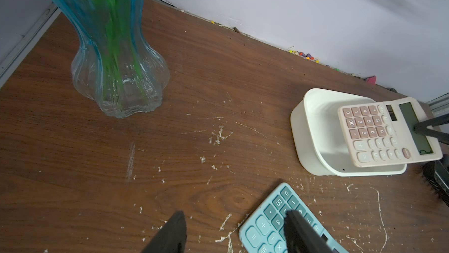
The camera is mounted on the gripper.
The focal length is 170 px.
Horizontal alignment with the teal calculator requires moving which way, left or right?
right

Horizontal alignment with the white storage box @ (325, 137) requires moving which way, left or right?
right

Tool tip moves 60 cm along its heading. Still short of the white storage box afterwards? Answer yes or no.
no

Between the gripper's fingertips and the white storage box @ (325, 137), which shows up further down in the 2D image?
the gripper's fingertips

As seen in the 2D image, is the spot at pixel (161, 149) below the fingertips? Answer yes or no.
no

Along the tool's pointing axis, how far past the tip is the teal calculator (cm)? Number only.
9.1

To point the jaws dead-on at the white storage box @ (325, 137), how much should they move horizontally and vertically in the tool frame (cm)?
20.8 right and 10.7 down

